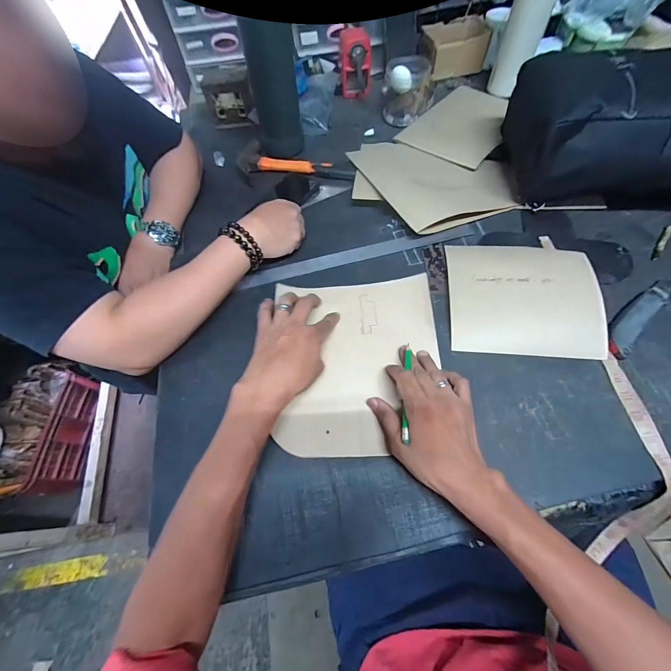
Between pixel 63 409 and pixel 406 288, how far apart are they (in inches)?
65.09

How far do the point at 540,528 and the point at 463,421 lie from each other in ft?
0.366

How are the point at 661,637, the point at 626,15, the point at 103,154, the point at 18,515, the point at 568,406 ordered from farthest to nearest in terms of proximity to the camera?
the point at 18,515, the point at 626,15, the point at 103,154, the point at 568,406, the point at 661,637

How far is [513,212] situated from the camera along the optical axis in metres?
0.551

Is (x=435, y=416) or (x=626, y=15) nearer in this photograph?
(x=435, y=416)

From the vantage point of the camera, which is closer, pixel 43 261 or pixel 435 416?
pixel 435 416

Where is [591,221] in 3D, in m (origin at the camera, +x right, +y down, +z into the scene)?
(0.440, -0.195, 0.520)

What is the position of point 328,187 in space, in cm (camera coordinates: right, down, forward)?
(-1.5, -31.3, 63.9)

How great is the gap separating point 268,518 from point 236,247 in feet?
1.181

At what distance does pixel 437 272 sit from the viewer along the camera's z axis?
19.39 inches

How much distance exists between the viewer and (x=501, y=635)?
14.59 inches

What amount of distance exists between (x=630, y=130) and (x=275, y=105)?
596 millimetres

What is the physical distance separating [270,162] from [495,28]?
674 millimetres

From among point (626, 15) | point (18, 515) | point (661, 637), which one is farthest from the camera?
point (18, 515)

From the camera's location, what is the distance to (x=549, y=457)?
0.363 meters

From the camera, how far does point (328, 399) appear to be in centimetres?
39.8

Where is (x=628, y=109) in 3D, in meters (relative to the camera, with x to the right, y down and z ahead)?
(0.408, -0.315, 0.422)

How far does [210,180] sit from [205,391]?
52.9cm

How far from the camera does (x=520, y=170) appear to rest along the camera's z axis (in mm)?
536

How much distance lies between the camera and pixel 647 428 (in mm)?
366

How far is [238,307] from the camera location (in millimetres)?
467

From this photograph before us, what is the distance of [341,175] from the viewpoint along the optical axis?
639mm

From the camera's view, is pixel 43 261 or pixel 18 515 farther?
pixel 18 515
